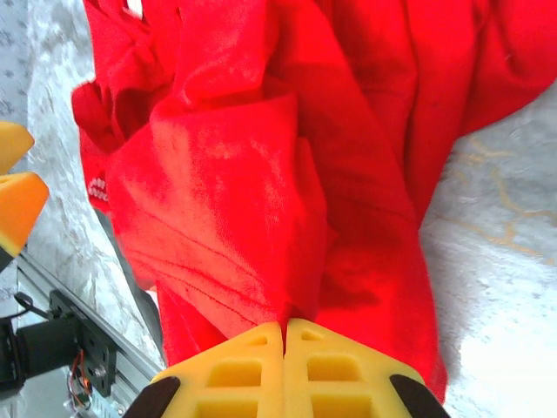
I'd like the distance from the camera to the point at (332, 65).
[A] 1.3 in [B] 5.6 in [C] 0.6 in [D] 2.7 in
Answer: B
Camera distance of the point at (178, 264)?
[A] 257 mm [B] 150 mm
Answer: B
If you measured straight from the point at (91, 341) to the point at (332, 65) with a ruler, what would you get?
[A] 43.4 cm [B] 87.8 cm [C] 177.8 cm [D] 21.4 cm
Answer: A
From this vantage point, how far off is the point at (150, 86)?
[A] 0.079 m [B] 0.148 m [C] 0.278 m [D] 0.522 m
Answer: C
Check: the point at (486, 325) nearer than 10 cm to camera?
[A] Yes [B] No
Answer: B
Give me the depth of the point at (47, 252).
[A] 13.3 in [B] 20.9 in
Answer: B
